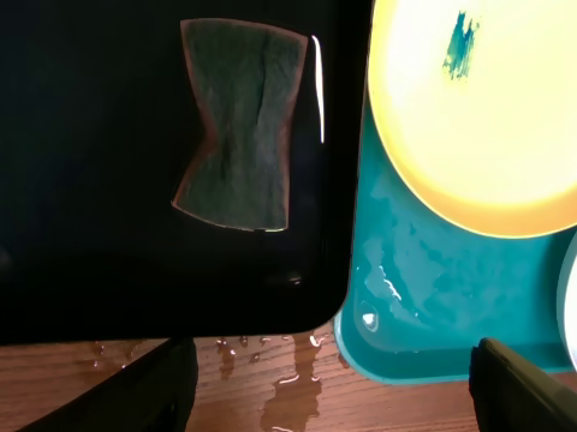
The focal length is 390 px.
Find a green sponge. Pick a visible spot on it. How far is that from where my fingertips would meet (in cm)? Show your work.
Where the fingertips would meet: pixel (332, 355), depth ≈ 9.5 cm
Green sponge: pixel (244, 55), depth ≈ 16.1 cm
Forward = object depth − fingertip depth = 16.1 − 9.5 = 6.6 cm
Right of the fingertips ≈ -3.7 cm
Down from the fingertips ≈ -10.1 cm
Straight-line distance = √(forward² + right² + down²) = √(6.6² + (-3.7)² + (-10.1)²) = 12.6 cm
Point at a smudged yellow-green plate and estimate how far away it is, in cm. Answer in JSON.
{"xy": [530, 91], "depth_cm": 21.4}
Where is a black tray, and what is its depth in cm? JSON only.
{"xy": [87, 264], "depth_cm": 19.9}
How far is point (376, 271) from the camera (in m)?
0.23
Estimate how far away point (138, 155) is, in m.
0.19
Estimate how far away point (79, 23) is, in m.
0.17
